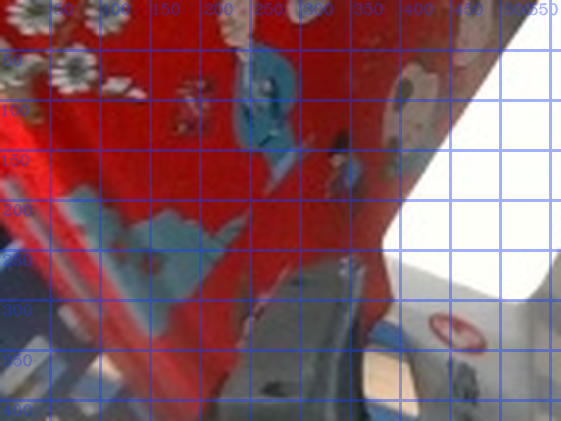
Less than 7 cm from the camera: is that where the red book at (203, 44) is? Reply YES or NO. NO
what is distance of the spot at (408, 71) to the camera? 21 cm
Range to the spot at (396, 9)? 19 cm
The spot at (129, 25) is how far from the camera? 14 cm
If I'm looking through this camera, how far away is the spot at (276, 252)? 18 cm
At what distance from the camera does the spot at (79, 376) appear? 19 cm
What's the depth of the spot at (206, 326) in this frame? 17 cm
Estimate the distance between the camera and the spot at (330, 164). 19 cm
